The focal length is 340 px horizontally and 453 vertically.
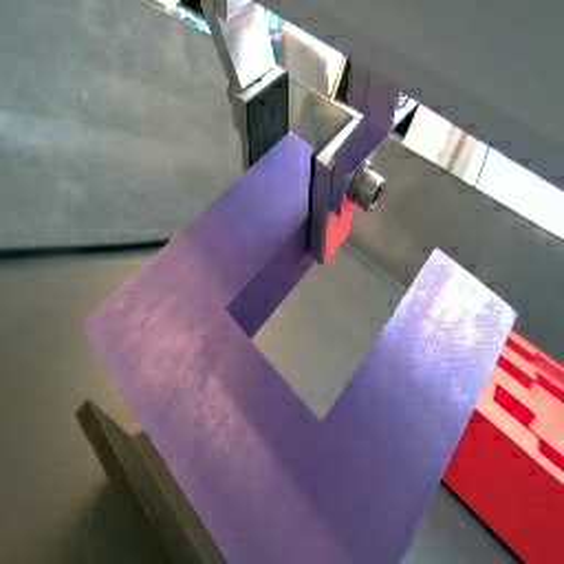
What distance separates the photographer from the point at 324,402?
0.27m

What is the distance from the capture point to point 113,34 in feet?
1.09

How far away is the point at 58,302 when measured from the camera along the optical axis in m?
0.23

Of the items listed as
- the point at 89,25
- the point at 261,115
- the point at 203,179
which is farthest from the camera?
the point at 203,179

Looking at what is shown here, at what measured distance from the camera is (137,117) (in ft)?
1.09

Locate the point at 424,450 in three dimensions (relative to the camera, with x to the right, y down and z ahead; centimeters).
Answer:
(5.8, 4.9, 13.3)

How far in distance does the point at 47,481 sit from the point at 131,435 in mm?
40

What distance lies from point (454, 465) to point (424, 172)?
37.6cm

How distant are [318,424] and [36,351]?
16.4 cm

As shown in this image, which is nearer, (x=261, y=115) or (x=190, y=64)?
(x=261, y=115)

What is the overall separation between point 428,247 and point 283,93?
39.7cm

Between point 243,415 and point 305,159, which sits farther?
point 305,159

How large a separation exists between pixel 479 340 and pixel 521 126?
0.10 meters

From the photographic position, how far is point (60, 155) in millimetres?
271

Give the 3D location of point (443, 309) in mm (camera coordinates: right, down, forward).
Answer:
(79, 10, 162)

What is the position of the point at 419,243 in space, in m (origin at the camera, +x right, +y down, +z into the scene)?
(0.222, -0.044, 0.529)

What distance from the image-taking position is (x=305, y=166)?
0.20 meters

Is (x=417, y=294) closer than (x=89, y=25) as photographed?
Yes

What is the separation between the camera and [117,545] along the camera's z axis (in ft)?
0.47

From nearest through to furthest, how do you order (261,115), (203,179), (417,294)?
(417,294) → (261,115) → (203,179)

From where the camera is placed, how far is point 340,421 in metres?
0.14

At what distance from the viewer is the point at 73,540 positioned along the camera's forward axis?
13.8 cm

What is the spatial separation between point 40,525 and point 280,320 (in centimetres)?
21.8
